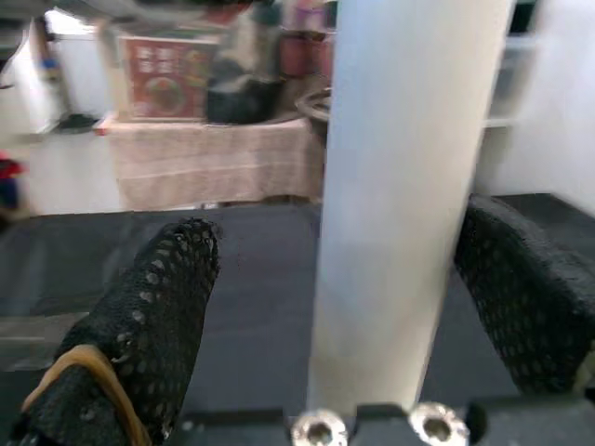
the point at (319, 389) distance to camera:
9.7 centimetres
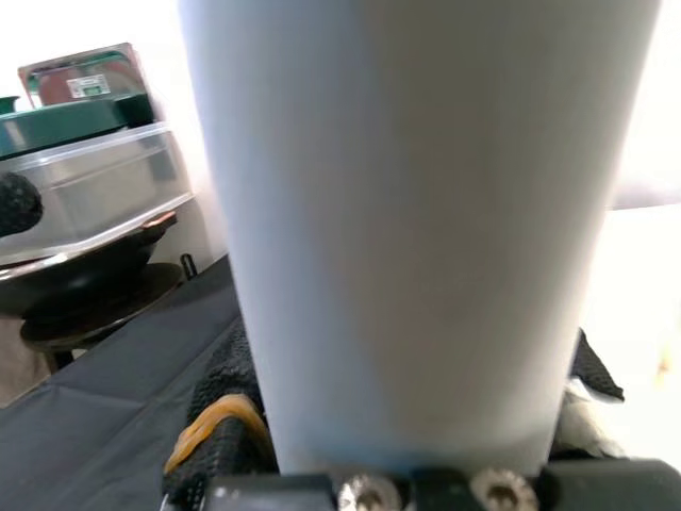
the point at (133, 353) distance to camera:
51.8 centimetres
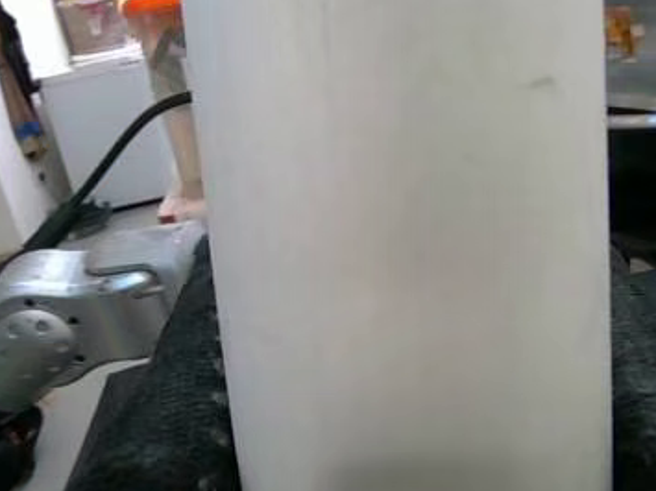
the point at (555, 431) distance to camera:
5.7 centimetres
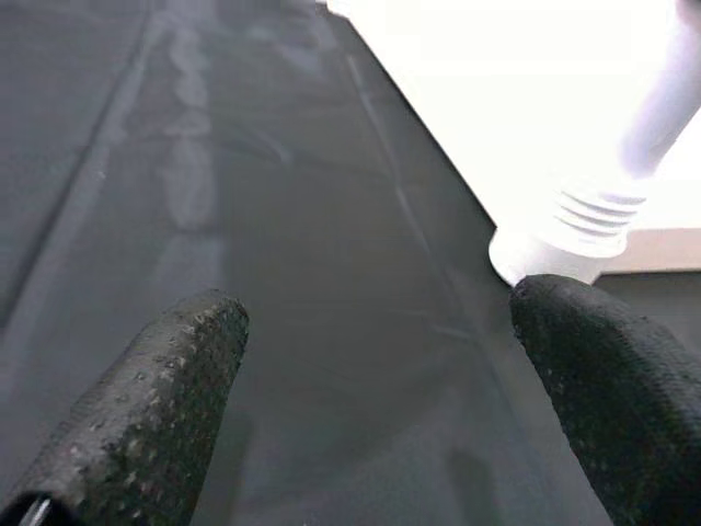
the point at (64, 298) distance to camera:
19.5 centimetres
